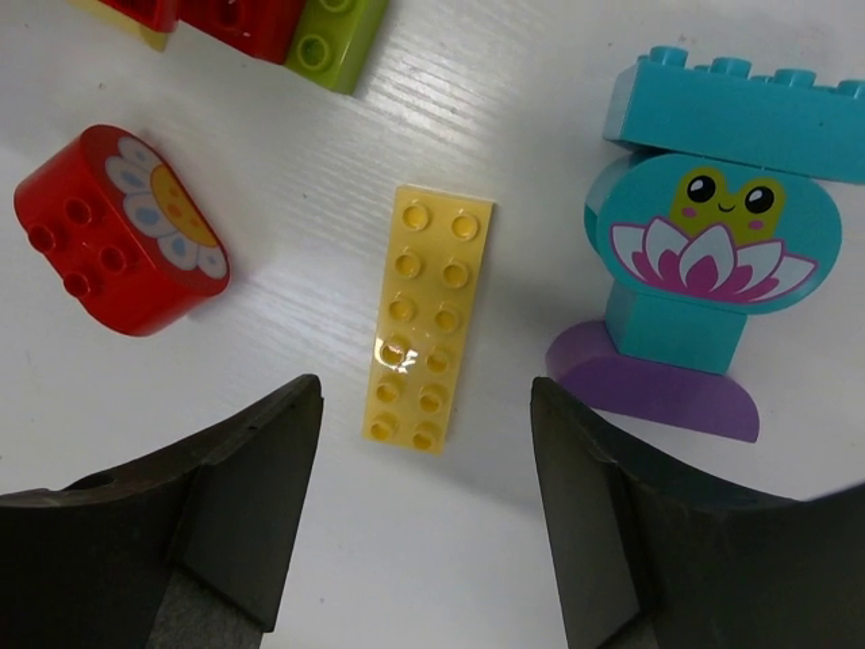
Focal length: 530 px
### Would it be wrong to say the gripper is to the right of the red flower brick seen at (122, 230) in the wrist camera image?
no

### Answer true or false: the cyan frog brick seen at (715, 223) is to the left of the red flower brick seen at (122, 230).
false

